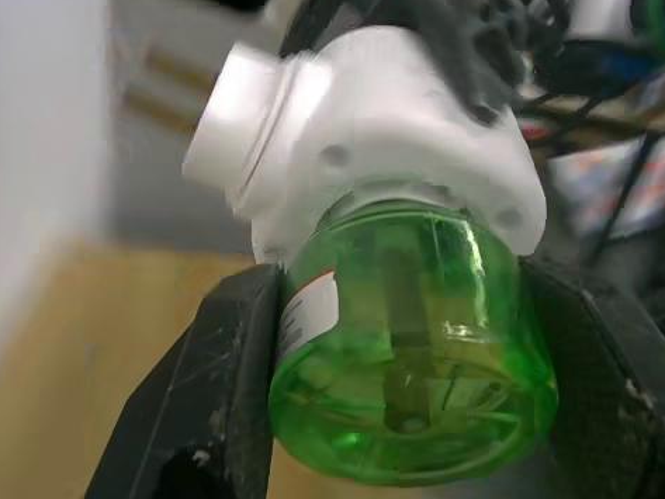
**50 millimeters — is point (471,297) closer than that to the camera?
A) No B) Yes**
A)

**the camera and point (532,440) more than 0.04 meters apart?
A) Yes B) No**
A)

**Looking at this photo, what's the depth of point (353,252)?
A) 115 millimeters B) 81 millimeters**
B)

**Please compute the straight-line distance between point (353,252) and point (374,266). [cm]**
0.5 centimeters

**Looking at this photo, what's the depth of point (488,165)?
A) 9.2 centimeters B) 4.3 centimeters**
A)

